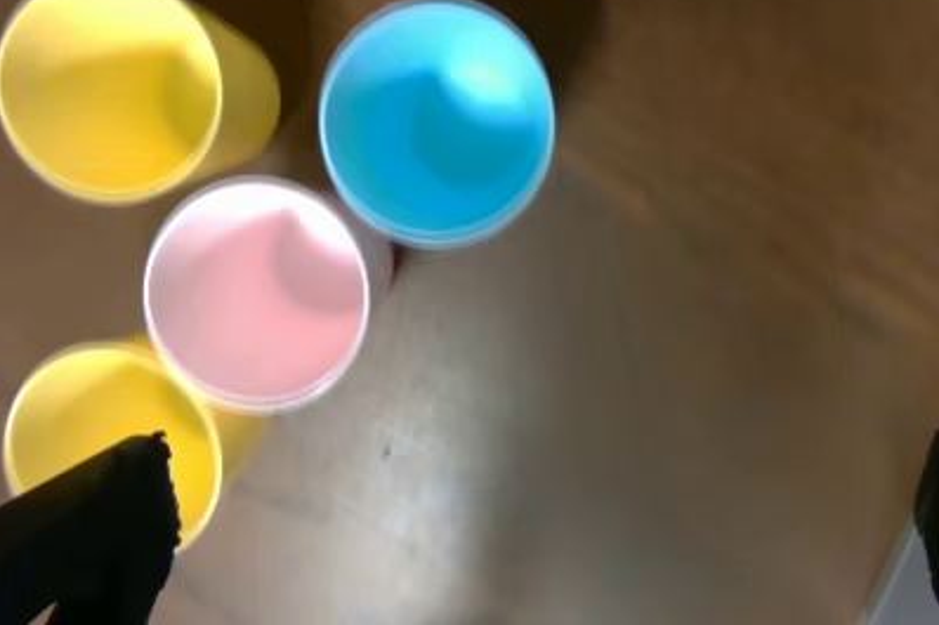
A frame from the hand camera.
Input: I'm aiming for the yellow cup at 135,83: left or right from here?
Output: Left.
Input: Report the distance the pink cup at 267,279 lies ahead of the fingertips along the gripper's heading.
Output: 19.3 centimetres.
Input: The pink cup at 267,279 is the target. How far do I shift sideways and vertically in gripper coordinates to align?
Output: Left by 10.6 centimetres, then down by 9.2 centimetres.
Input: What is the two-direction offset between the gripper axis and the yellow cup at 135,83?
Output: Left by 16.4 centimetres, then down by 2.3 centimetres.
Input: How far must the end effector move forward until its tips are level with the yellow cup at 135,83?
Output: 23.5 centimetres.
